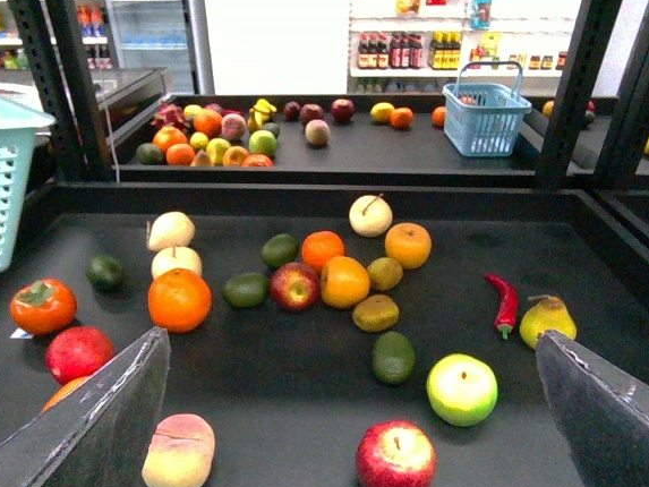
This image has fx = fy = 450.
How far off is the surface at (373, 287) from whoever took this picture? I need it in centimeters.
I'd estimate 81.2 cm.
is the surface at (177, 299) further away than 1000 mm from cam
No
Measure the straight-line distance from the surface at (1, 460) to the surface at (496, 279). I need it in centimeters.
Roughly 83.7 cm in a straight line.
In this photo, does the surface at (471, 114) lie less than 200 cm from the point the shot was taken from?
Yes
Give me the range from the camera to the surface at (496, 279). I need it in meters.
That's 0.820 m.
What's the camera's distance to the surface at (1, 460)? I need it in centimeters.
Maybe 6.4 cm.
